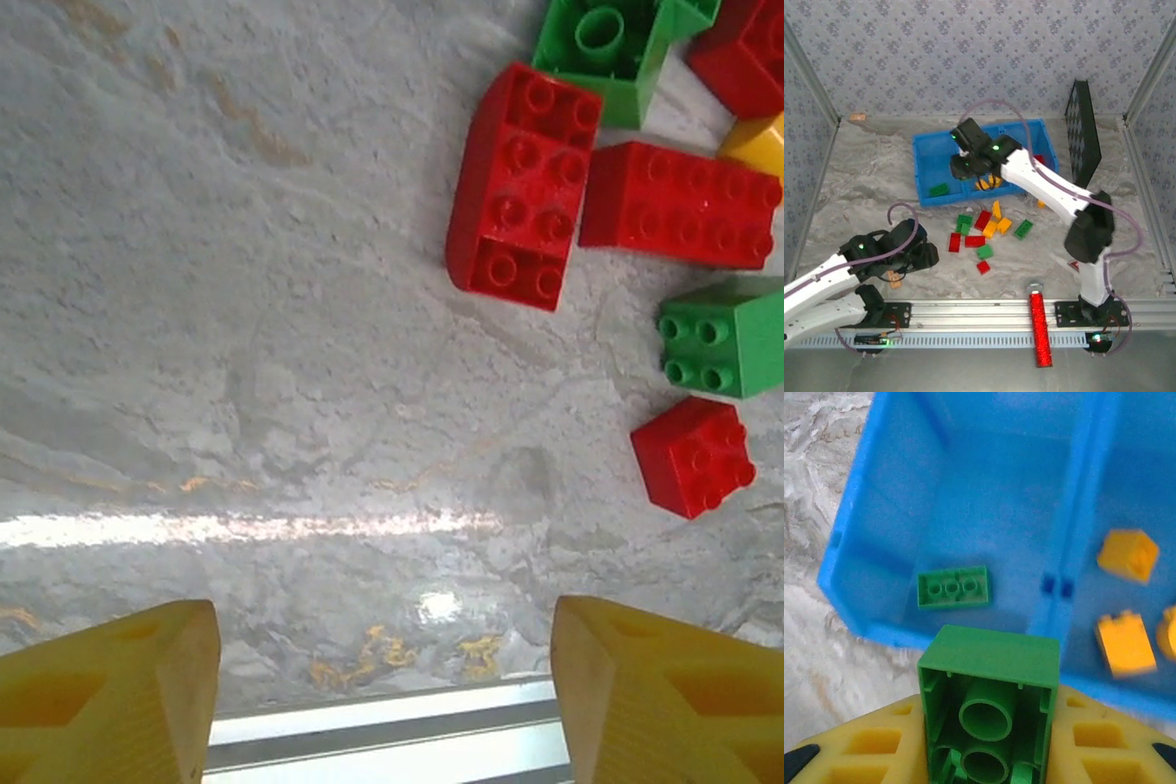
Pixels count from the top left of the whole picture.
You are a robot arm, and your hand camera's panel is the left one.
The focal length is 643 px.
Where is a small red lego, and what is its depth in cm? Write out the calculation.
Location: (693, 459)
Opposite edges: (644, 482), (745, 431)
Size in the image = sqrt((745 - 644)^2 + (482 - 431)^2) = 113 px
Physical size: about 3.8 cm
Depth = focal length * physical size / size in the image = 643 * 3.8 / 113 = 21.6 cm
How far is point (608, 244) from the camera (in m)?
0.199
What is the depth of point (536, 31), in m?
0.194
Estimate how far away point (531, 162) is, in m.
0.179
